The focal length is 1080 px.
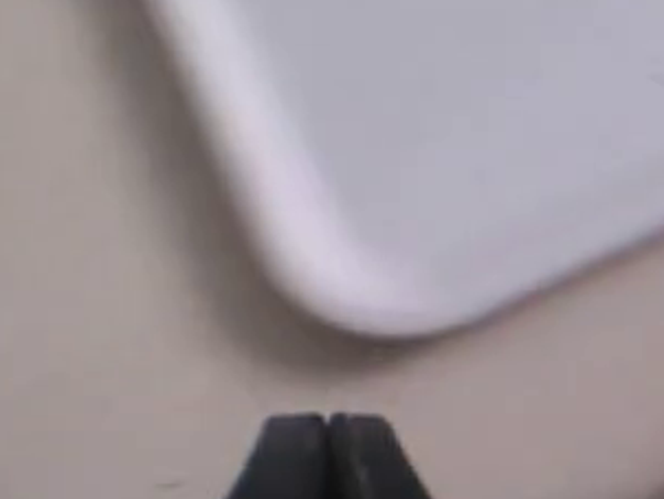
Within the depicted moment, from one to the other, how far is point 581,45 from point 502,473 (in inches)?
4.12

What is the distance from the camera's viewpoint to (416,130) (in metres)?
0.25

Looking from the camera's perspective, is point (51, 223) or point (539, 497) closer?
point (539, 497)

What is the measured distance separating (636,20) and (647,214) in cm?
5.3

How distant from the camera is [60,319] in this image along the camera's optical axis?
0.772 feet

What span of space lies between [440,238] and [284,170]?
39 mm

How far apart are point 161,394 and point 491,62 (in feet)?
0.36

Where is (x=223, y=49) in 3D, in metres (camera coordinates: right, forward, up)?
(-0.026, 0.260, 0.048)

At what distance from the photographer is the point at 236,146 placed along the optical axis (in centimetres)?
24.4

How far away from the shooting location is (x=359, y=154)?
248mm

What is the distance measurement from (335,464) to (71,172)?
0.16 meters

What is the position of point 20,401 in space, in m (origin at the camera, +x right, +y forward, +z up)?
(-0.065, 0.228, -0.032)

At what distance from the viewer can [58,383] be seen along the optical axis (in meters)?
0.23

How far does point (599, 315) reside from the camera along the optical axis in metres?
0.23

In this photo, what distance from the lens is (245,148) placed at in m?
0.24

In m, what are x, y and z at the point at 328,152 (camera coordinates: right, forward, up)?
(-0.001, 0.249, 0.022)

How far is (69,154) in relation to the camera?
253 millimetres

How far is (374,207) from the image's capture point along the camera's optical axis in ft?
0.79

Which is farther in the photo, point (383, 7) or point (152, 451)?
point (383, 7)

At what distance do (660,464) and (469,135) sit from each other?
0.271ft

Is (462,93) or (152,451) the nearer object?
(152,451)
